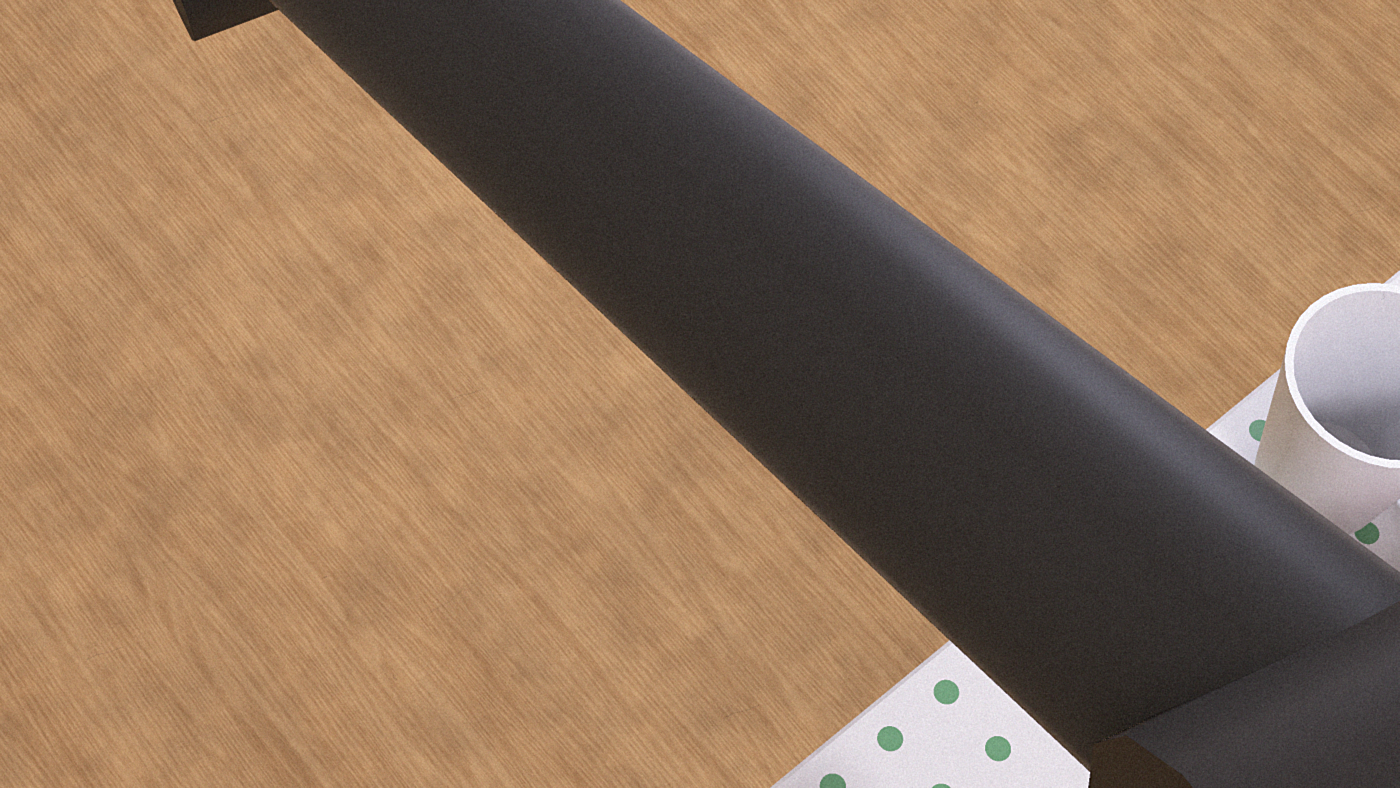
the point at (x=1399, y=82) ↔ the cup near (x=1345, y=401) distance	1.28 meters.
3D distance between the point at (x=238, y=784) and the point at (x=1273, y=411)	1.14 meters.
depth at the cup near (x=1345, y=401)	0.86 meters.
